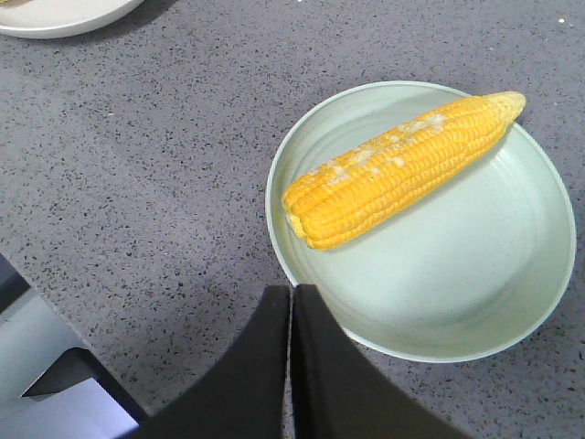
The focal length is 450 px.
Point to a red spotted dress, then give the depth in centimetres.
I don't see a red spotted dress.

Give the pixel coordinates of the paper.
I don't see the paper anywhere in the frame.

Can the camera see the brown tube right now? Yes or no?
no

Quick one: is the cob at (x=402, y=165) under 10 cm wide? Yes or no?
yes

